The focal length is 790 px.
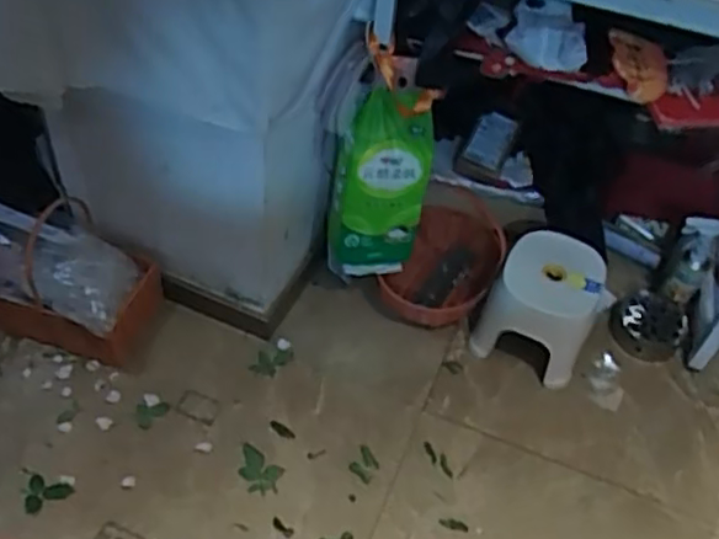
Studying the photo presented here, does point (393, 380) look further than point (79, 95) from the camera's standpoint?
Yes

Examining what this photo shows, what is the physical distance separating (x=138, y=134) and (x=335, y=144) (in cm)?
33.0

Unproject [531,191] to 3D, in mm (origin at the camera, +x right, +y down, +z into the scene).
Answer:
(350, -160, 1602)

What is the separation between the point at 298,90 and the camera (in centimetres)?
120.3

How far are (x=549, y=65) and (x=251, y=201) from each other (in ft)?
1.730

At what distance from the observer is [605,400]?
5.046 ft

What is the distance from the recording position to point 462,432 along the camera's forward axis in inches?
55.73

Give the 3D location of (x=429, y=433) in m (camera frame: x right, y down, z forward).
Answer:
(0.124, 0.293, 1.405)

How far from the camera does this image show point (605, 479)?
140.4 cm

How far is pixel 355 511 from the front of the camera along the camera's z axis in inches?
51.31

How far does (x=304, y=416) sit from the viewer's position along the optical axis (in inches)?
54.90

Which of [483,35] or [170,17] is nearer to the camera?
[170,17]

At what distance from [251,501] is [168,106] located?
65.0 cm

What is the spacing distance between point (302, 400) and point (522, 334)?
42.8 cm

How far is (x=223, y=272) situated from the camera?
4.702 ft

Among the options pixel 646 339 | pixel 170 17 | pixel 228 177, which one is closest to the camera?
pixel 170 17

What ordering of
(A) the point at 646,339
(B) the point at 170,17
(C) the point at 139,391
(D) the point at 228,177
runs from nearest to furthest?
1. (B) the point at 170,17
2. (D) the point at 228,177
3. (C) the point at 139,391
4. (A) the point at 646,339

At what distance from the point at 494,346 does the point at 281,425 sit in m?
0.434

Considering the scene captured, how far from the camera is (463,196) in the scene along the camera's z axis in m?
1.634

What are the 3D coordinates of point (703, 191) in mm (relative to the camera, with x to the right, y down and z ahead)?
(722, -164, 1649)

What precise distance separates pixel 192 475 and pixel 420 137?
0.690 m

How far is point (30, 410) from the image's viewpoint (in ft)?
4.466

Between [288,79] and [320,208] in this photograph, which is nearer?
[288,79]
